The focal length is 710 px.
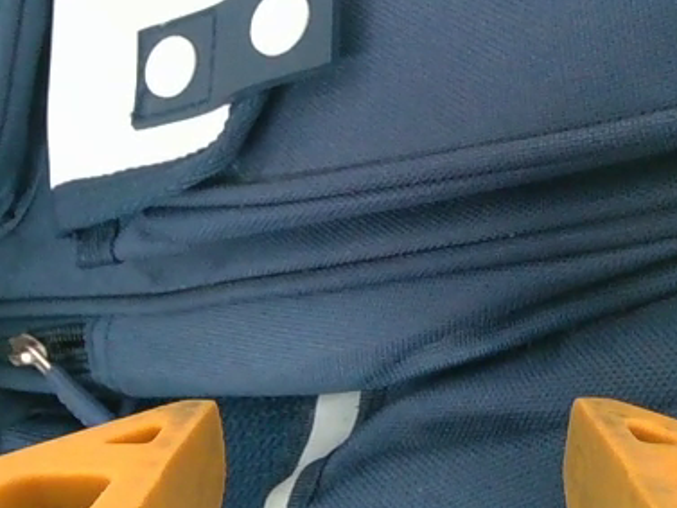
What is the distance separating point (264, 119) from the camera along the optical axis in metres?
0.149

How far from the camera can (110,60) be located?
0.168 metres

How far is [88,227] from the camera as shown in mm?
172

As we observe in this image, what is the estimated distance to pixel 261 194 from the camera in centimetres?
14.5

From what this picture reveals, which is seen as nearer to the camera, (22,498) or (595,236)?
(22,498)

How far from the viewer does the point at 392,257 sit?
142 mm

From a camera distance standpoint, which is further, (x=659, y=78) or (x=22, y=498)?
(x=659, y=78)

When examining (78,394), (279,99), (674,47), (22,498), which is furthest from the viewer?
(78,394)

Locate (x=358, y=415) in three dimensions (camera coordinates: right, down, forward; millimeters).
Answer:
(5, 35, 158)

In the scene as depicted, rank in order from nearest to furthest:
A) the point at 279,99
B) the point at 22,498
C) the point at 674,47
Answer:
the point at 22,498 < the point at 674,47 < the point at 279,99

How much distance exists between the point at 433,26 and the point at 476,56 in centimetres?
1.1

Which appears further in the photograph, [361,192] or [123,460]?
[361,192]

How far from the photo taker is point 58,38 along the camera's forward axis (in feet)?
0.586

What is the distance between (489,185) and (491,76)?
0.80 inches

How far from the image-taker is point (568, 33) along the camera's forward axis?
0.389ft

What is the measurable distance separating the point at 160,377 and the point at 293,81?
0.252 ft

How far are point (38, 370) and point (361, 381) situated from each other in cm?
10.0

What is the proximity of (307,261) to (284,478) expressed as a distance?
52 millimetres

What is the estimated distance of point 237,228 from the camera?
14.9 cm

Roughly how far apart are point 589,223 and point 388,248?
39 millimetres

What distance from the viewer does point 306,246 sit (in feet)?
0.484

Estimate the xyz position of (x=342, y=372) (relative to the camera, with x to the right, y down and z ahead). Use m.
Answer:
(0.001, 0.024, 0.149)

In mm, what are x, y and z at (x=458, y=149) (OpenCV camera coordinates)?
(22, -19, 125)
